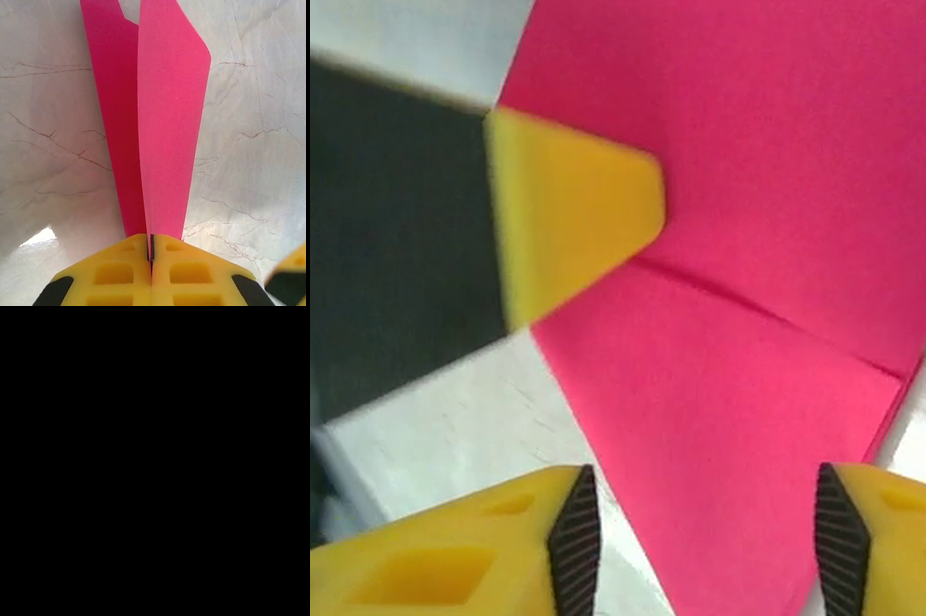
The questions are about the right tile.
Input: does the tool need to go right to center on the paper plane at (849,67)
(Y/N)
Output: Y
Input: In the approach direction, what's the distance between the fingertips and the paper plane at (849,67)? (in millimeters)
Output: 76 mm
